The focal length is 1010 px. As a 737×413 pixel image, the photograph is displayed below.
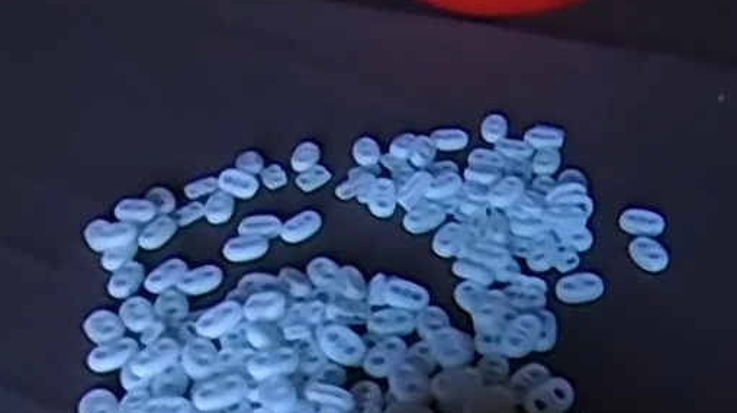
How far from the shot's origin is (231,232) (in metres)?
0.551

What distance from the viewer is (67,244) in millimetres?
565

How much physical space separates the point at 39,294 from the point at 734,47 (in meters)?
0.430

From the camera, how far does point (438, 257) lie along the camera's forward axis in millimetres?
508

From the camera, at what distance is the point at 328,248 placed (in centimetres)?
53.2

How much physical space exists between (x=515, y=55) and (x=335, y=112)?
0.405 ft

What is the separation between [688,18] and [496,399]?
32.4 cm

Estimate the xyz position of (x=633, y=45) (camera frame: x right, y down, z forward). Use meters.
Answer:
(0.169, -0.103, 0.624)

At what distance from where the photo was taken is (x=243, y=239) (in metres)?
0.541

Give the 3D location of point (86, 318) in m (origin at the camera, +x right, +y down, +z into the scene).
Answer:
(-0.132, 0.052, 0.512)

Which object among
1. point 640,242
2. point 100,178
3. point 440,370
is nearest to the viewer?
point 440,370

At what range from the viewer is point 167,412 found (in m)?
0.449

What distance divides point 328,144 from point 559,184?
0.145m

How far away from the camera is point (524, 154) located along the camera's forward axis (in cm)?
55.8

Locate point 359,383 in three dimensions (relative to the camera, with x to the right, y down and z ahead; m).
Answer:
(-0.003, 0.076, 0.449)

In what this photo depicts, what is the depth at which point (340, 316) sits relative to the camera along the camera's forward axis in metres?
0.475

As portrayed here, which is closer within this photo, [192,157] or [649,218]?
[649,218]

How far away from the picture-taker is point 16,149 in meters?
0.639

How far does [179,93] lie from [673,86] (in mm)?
311

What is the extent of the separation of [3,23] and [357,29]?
0.259m

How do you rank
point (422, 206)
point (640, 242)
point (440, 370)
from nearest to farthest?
point (440, 370) → point (640, 242) → point (422, 206)

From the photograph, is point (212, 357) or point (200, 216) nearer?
point (212, 357)

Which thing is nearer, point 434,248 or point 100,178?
point 434,248
